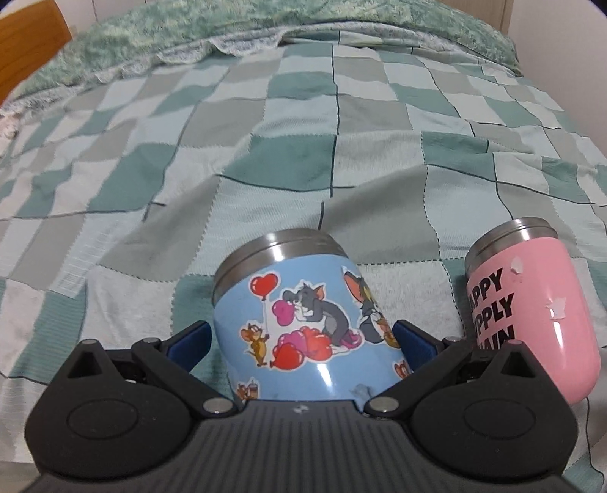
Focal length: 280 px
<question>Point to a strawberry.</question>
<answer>Not in the image.</answer>
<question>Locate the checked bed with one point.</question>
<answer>(266,151)</answer>
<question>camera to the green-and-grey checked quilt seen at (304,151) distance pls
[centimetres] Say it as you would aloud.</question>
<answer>Twenty-seven centimetres.</answer>
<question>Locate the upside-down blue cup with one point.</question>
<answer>(304,322)</answer>
